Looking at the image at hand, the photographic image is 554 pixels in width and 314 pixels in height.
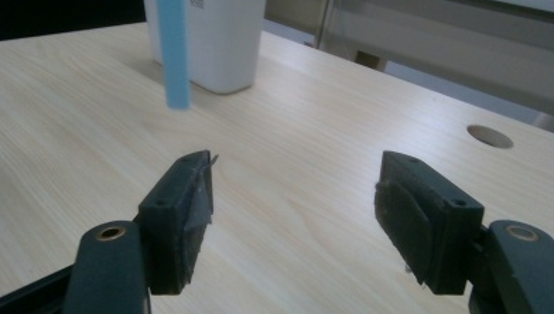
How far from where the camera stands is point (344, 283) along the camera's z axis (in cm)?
18.5

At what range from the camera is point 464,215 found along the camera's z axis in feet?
0.227

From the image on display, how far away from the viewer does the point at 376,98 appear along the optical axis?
405mm

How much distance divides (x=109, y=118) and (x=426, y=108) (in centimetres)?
37.2

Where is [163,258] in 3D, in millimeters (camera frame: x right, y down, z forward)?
(-26, 23, 70)

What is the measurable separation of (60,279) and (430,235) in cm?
8.1

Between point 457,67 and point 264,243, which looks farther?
point 457,67

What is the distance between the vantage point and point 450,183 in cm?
7.9

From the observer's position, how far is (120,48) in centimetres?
41.5

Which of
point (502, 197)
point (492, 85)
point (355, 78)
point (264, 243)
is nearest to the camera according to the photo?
point (264, 243)

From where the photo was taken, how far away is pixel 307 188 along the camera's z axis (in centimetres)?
24.5

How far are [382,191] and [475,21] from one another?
154.9cm

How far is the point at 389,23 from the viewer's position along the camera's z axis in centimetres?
150.8

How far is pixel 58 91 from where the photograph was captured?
308 mm

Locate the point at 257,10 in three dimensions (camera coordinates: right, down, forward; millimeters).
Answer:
(-20, -153, 316)

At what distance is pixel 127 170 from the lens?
23.2cm

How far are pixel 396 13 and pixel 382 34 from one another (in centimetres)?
11.8

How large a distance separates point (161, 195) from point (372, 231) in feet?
0.596

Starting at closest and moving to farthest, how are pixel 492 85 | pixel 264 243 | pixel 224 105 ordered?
pixel 264 243, pixel 224 105, pixel 492 85

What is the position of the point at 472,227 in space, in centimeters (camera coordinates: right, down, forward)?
(4.4, 1.6, 7.0)

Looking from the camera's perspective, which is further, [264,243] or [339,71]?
[339,71]

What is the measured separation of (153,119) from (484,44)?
1.499 meters

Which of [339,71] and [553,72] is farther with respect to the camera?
[553,72]
